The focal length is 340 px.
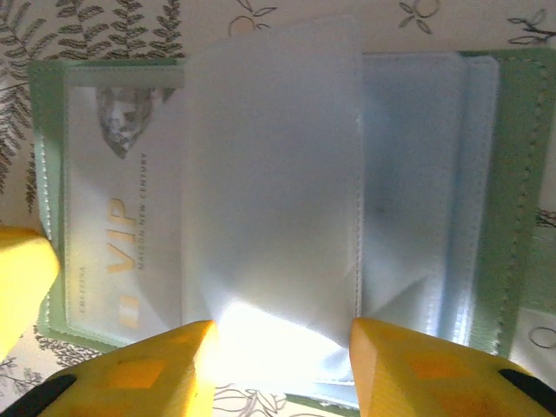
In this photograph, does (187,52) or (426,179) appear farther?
(187,52)

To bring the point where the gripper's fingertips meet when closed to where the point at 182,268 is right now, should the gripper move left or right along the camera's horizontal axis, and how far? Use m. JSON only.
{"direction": "left", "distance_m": 0.034}

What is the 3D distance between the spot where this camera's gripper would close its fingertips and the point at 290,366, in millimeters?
14

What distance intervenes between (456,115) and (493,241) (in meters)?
0.034

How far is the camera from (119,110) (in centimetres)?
12.0

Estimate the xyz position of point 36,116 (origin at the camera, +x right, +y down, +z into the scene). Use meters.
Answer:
(-0.097, -0.036, 0.133)

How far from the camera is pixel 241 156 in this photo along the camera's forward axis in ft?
0.318

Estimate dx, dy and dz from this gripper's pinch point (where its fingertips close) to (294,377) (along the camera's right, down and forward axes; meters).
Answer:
(0.003, 0.015, 0.008)

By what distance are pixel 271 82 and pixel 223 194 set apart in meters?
0.034

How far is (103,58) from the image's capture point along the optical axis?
12.0cm

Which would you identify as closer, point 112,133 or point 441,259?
point 441,259

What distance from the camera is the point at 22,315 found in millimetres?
110

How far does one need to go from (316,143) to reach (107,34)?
88mm

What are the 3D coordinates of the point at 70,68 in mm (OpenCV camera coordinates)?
(-78, -52, 125)

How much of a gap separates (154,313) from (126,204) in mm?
41

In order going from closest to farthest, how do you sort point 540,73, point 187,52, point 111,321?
point 540,73 → point 187,52 → point 111,321

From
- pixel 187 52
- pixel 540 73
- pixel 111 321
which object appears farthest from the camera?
pixel 111 321

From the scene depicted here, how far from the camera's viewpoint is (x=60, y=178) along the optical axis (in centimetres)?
13.2

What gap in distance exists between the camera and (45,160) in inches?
5.27

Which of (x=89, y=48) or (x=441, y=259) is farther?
(x=89, y=48)

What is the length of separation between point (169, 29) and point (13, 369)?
0.163 meters

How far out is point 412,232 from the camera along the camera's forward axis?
9.1 centimetres

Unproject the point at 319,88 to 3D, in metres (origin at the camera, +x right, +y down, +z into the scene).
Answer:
(0.010, -0.032, 0.091)

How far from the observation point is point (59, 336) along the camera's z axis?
141 millimetres

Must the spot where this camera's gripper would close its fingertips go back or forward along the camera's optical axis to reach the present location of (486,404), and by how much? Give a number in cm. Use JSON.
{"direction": "back", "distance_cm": 3.5}

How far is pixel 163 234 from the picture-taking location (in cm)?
11.8

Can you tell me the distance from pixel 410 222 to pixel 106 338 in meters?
0.121
